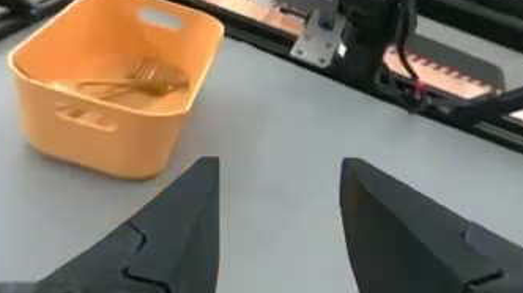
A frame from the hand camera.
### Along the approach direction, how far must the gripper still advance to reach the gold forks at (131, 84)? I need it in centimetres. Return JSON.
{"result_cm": 39.1}

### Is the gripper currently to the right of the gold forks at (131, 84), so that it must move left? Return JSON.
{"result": true}

